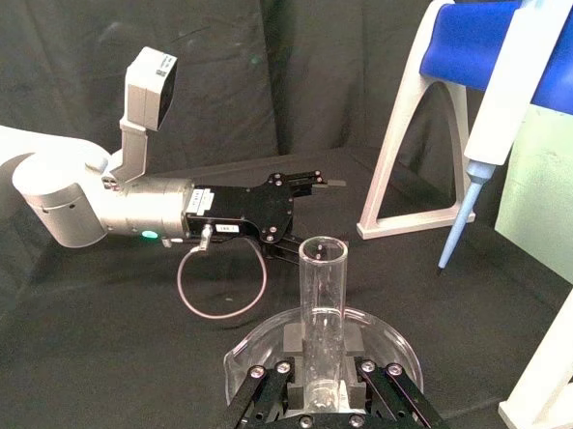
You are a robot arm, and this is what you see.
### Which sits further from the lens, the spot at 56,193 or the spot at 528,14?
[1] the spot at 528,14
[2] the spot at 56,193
[2]

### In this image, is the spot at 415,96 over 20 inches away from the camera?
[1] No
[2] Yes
[1]

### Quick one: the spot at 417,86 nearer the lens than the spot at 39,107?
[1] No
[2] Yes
[2]

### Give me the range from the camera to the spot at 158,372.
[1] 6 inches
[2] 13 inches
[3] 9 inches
[2]

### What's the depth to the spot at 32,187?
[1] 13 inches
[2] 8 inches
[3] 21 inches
[1]

